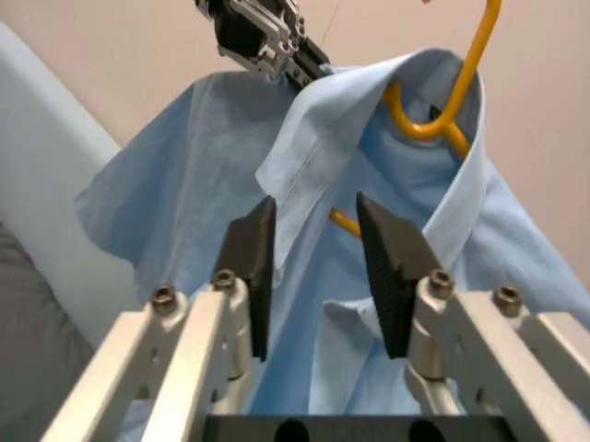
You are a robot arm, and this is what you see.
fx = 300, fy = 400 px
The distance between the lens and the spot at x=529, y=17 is 545 mm.
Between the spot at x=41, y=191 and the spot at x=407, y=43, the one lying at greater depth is the spot at x=41, y=191.
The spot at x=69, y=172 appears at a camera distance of 899 mm.
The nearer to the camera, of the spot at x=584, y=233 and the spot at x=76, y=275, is the spot at x=584, y=233.
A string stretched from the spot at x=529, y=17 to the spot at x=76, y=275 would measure 1233 mm.
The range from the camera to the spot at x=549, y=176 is 586 mm.
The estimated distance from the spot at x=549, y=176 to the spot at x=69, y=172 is 1226 mm.
